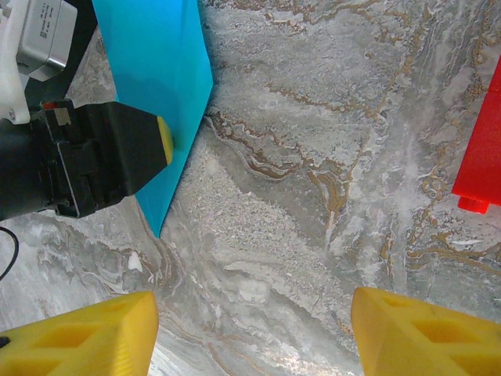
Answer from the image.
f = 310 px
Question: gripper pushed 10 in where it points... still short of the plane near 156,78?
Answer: no

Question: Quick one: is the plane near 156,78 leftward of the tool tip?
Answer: yes

